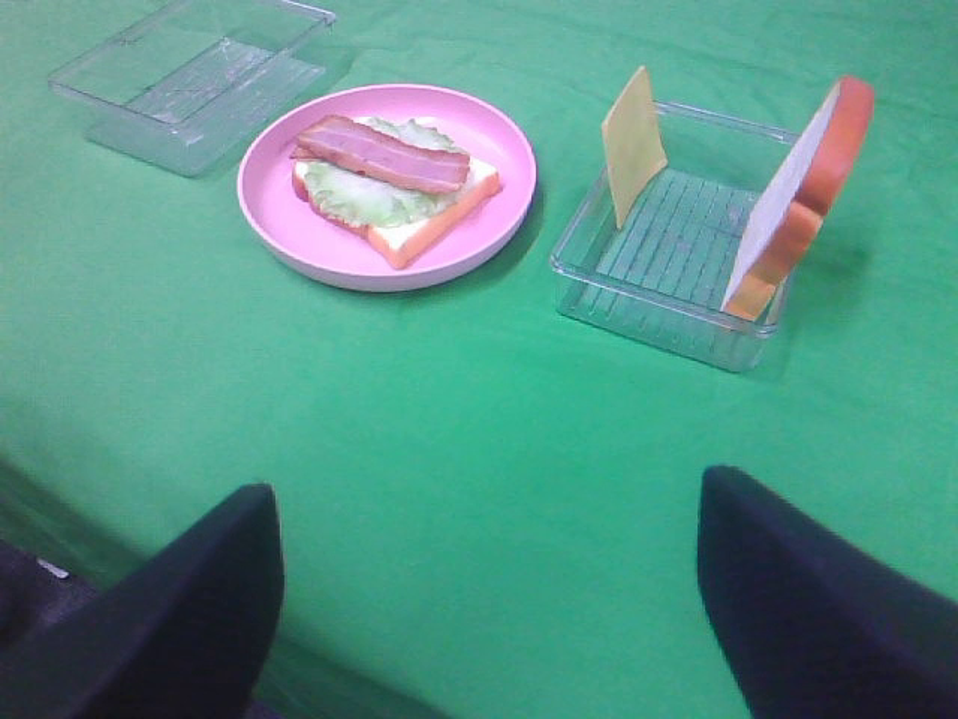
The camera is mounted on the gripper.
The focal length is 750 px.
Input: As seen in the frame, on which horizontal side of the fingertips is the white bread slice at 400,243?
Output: Left
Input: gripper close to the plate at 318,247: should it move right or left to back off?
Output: Right
